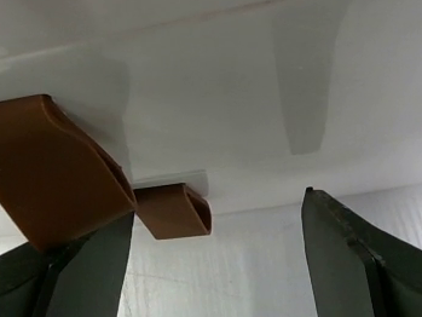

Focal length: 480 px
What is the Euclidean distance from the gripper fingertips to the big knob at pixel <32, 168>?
7.4 cm
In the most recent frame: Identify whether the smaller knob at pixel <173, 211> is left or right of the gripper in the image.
left
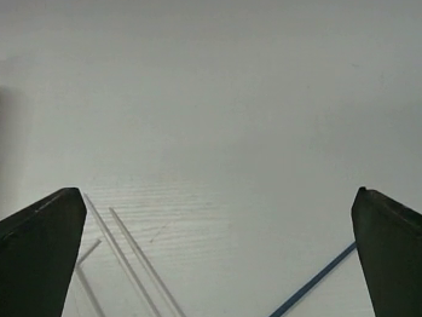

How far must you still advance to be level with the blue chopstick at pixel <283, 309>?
6.9 cm
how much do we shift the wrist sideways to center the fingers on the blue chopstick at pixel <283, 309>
right 5.8 cm
